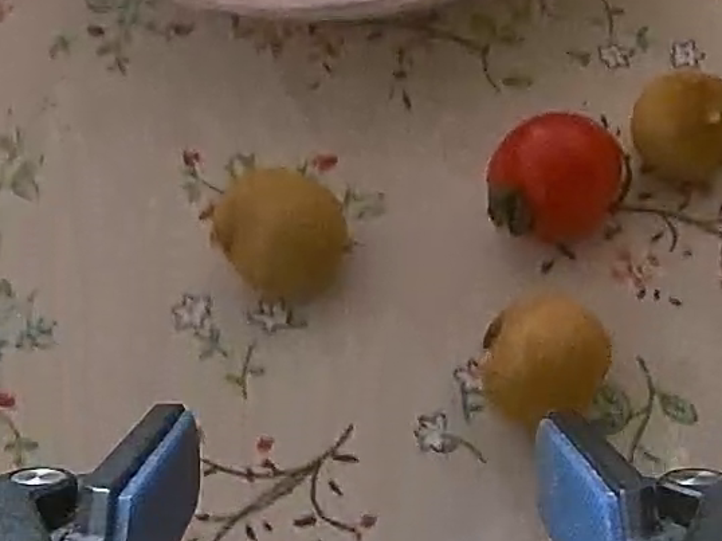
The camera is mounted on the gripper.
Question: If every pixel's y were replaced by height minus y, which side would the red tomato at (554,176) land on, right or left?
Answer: right

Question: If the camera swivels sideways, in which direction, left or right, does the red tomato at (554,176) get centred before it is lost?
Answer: right

